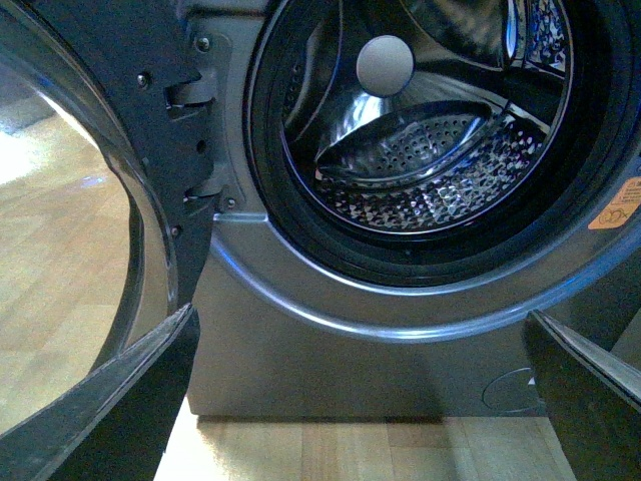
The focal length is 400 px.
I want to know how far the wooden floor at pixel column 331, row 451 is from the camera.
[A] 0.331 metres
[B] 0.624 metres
B
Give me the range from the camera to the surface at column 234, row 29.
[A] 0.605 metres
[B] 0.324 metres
B
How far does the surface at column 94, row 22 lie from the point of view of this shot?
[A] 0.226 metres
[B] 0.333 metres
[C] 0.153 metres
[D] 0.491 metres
A
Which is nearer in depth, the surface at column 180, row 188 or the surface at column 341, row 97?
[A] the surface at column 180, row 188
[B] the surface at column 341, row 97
A
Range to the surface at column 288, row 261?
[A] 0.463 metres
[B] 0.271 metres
A
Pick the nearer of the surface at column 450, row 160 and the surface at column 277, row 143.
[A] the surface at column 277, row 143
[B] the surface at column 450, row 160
A
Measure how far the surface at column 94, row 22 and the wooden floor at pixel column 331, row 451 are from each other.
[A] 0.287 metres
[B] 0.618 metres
B
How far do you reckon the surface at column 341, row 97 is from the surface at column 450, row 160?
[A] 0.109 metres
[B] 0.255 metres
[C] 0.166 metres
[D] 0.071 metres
B
